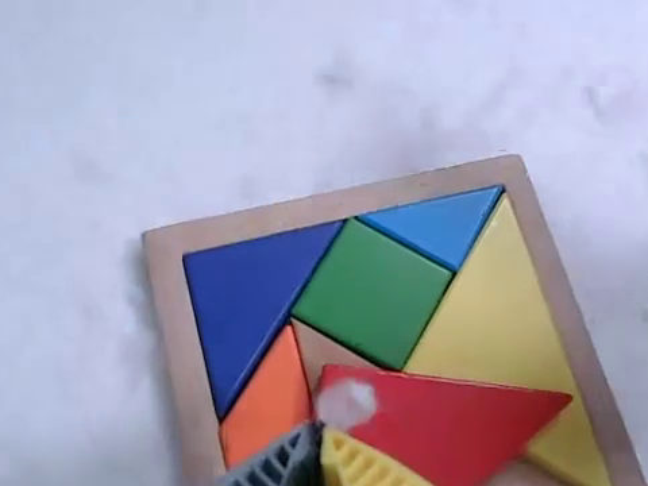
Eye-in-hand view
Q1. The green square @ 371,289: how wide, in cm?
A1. 3.6 centimeters

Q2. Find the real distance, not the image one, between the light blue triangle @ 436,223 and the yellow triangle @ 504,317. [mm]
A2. 36 millimeters

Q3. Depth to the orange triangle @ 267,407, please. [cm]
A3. 16.9 centimeters

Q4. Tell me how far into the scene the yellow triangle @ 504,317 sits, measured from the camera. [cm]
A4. 18.3 centimeters

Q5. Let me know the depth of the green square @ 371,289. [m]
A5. 0.180 meters

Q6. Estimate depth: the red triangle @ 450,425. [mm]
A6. 169 millimeters

